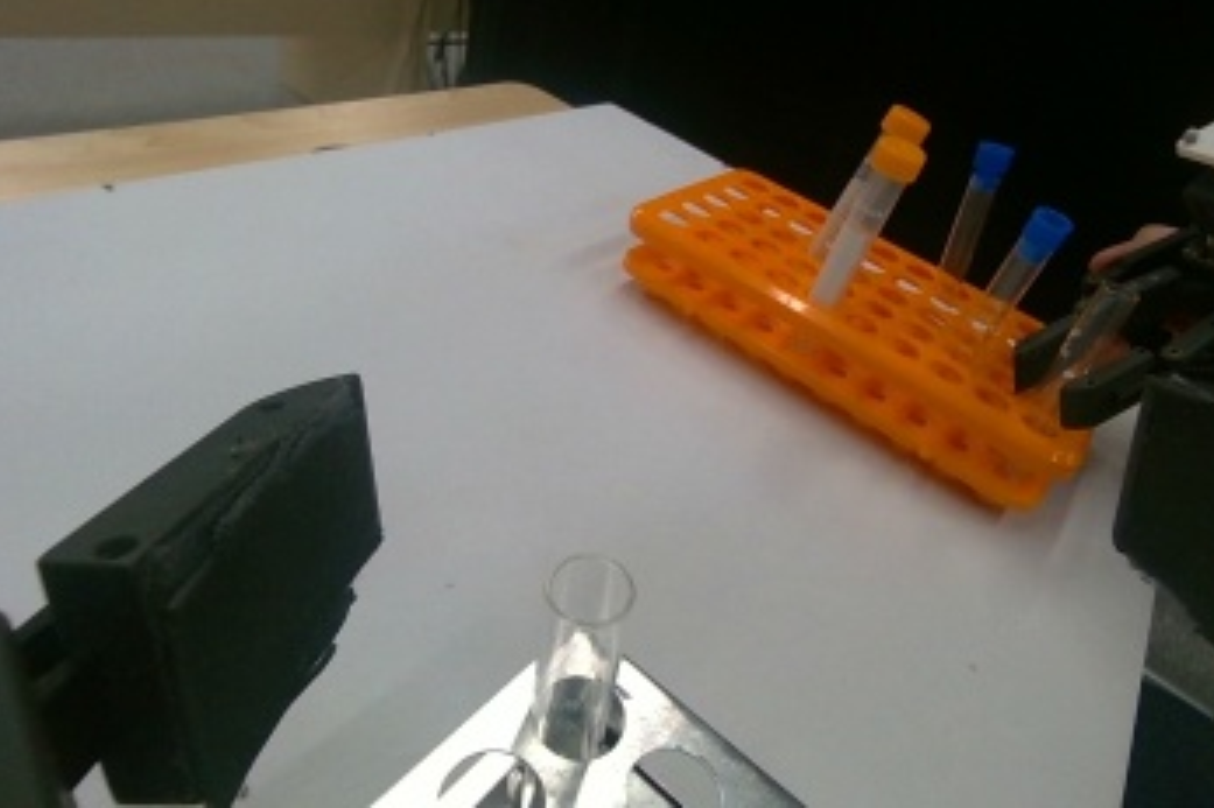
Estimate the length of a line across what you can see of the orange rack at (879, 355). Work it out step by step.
True size ≈ 23.8 cm
Opposite edges: (660, 200), (1083, 454)
Size in pixels = √((1083 − 660)² + (454 − 200)²) = 493 px
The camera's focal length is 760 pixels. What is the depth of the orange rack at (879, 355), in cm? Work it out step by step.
Depth = focal length × true size ÷ size in pixels = 760 × 23.8 ÷ 493 = 36.7 cm
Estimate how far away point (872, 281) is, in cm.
40.3
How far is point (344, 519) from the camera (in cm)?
8.4
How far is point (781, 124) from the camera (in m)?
1.221
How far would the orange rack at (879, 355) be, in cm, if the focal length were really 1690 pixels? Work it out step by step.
Depth = focal length × true size ÷ size in pixels = 1690 × 23.8 ÷ 493 = 81.6 cm
